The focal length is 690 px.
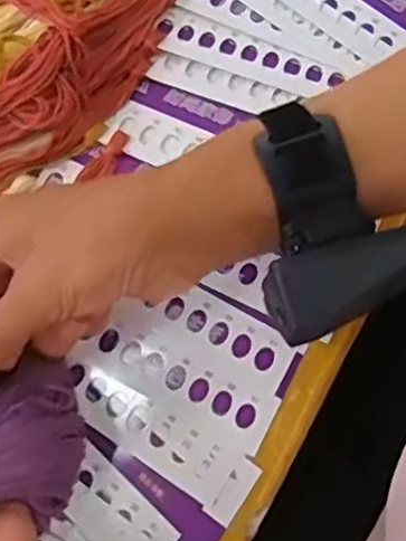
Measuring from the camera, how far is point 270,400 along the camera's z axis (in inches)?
14.32

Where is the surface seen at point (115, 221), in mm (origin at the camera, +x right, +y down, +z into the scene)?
(-35, -20, 284)

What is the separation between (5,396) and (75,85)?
0.17 m

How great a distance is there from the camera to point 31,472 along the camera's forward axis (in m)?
0.32

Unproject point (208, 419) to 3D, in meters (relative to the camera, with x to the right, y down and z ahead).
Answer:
(0.004, 0.073, 0.366)

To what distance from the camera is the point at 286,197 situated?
0.915 ft

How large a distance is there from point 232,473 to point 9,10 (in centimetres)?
28.3

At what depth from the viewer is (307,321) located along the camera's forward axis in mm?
289

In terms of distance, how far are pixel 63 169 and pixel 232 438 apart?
172 millimetres

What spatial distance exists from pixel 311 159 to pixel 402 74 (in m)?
0.06

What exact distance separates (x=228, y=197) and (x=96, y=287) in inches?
2.53

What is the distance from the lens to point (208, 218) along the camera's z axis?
0.951 ft

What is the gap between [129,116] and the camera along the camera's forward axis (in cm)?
39.4

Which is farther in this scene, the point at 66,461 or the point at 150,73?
the point at 150,73

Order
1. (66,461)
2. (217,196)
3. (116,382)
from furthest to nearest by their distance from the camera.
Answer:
1. (116,382)
2. (66,461)
3. (217,196)

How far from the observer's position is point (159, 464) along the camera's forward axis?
0.37 m

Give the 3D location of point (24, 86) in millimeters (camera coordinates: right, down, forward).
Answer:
(-99, -102, 381)

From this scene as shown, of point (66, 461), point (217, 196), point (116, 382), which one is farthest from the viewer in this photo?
point (116, 382)

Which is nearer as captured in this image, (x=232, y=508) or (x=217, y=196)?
(x=217, y=196)

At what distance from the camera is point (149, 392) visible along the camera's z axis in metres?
0.37

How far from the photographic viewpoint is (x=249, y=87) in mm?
386

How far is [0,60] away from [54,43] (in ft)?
0.12

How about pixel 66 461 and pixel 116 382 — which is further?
pixel 116 382
